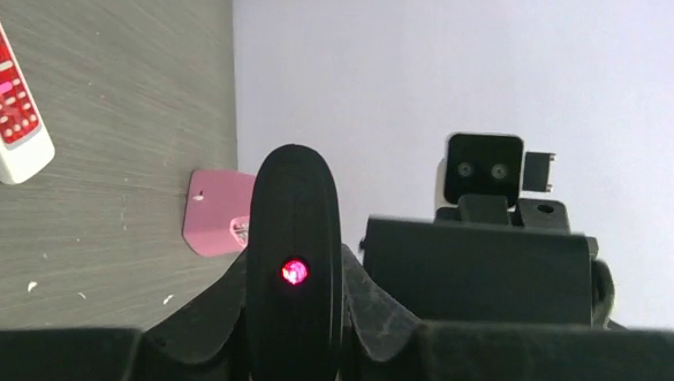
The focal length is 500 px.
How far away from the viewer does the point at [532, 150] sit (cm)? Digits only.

86.0

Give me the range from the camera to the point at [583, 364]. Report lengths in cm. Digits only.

3.4

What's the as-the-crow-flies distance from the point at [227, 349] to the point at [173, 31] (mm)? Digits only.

677

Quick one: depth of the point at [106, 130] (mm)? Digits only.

492

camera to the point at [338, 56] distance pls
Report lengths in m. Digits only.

0.915

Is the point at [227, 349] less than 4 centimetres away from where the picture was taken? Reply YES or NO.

NO

